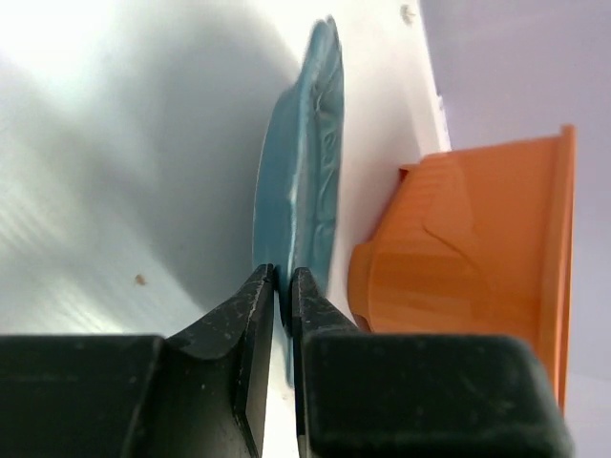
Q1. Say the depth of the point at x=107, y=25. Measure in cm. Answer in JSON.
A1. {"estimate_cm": 16.8}

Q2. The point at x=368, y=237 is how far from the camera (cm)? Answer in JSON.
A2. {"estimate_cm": 38.5}

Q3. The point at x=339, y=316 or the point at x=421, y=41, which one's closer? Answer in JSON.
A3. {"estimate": "point at x=339, y=316"}

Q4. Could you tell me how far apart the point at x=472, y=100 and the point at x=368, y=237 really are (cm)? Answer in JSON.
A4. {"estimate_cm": 34.0}

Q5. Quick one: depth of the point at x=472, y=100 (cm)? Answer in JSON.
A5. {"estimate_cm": 57.2}

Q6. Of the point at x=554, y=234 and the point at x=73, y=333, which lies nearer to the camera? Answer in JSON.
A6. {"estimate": "point at x=73, y=333"}

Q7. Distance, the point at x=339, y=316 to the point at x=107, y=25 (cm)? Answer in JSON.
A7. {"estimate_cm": 16.8}

